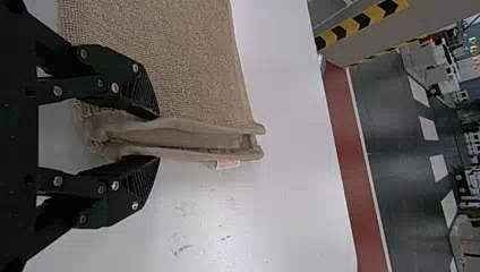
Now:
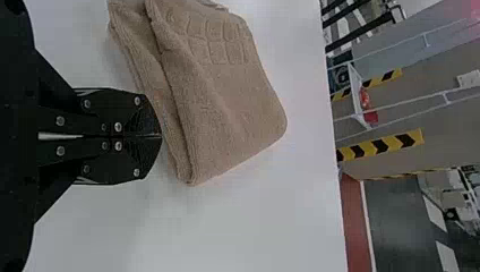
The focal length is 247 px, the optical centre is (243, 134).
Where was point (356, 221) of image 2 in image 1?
[344, 106]
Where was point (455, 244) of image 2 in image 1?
[437, 118]
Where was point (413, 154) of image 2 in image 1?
[397, 21]
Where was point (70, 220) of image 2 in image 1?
out of view
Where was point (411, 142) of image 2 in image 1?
[394, 7]
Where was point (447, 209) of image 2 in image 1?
[430, 86]
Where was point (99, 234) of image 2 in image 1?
out of view
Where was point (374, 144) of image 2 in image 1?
[355, 20]
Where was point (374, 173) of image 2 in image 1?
[358, 56]
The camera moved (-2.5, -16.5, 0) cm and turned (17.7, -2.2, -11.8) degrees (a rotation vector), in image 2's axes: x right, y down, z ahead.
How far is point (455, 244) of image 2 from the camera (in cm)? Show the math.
In image 1: (437, 118)
Lens distortion: small
With the camera's turn undone = (437, 118) rotated by (-17.7, 2.2, 11.8) degrees = (455, 241)
Parallax in y = 241 - 244 = -3 px, too small to triangulate
Estimated depth ≈ 652.7 cm
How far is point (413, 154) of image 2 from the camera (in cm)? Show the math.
In image 1: (397, 21)
Lens distortion: small
With the camera's turn undone = (397, 21) rotated by (-17.7, 2.2, 11.8) degrees = (411, 134)
Parallax in y = 134 - 154 = -20 px
Pixels from centre = 134 - 134 = 0 px
Depth = (focal length * move down - pixels from centre * move ahead) / parallax = (247 * (-16.5) - 0 * 0) / (-20) = (-4075.5 - 0) / (-20) = -4075.5 / (-20) = 203.8 cm
